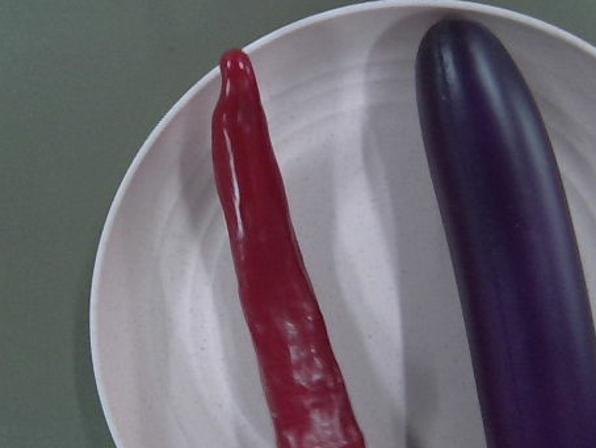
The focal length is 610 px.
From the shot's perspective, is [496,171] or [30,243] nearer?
[496,171]

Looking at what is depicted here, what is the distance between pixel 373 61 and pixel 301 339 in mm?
104

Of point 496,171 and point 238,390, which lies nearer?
point 496,171

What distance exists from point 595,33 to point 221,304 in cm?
17.6

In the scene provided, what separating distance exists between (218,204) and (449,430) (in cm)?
12.5

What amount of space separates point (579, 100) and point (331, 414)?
0.140 metres

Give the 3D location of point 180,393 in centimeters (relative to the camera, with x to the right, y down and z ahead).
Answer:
(-4.6, 6.7, 23.8)

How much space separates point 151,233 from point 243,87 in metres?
0.064

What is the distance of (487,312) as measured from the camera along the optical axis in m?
0.203

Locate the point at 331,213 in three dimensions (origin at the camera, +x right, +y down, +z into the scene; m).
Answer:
(0.013, -0.004, 0.237)

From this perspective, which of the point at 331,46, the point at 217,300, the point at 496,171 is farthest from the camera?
the point at 217,300

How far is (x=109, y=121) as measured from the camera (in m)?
0.248

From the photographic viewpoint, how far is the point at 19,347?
0.838 ft

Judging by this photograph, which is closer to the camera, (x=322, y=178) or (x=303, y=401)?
(x=303, y=401)

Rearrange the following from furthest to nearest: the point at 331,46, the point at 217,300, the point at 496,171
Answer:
1. the point at 217,300
2. the point at 331,46
3. the point at 496,171

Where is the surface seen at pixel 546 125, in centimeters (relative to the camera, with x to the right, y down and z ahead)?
(9.1, -3.6, 22.8)

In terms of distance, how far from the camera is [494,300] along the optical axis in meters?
0.201

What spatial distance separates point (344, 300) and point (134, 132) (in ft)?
0.356

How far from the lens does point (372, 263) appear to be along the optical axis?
0.237 meters

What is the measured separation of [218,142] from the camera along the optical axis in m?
0.218

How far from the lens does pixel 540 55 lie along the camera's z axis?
21.3 cm

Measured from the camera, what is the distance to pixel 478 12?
0.206 meters

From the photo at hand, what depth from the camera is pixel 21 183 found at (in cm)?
25.1
